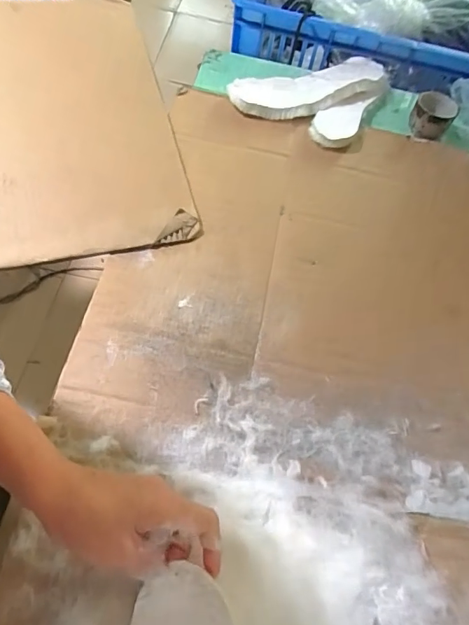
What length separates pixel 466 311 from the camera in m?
0.519

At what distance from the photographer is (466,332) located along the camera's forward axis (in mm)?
508

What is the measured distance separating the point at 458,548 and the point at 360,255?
323mm

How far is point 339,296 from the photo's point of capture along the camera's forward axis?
0.520 metres

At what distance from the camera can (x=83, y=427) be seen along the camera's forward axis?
418 millimetres

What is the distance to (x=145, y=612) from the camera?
1.048ft

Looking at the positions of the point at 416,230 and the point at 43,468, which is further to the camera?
the point at 416,230

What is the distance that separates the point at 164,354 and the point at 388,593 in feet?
0.940

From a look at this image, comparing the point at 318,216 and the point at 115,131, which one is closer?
the point at 318,216

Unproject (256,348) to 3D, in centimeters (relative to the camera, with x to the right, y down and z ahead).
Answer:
(2.4, 3.9, 48.0)

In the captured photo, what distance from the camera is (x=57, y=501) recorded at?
0.286 m

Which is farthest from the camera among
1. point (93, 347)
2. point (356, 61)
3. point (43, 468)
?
point (356, 61)

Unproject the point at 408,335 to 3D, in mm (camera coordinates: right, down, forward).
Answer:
(198, 26, 505)

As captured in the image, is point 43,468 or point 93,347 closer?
point 43,468

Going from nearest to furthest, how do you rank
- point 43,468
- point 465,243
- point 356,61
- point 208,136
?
1. point 43,468
2. point 465,243
3. point 208,136
4. point 356,61

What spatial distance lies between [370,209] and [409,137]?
0.607 feet

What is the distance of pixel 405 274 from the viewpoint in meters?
0.535

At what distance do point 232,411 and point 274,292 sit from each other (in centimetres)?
15.3

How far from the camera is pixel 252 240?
1.817 ft

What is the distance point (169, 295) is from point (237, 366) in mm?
114

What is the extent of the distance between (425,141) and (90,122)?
507mm

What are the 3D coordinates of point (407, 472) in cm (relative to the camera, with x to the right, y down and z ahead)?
(16.2, 15.0, 41.8)

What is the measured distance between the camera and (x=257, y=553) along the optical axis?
1.157ft
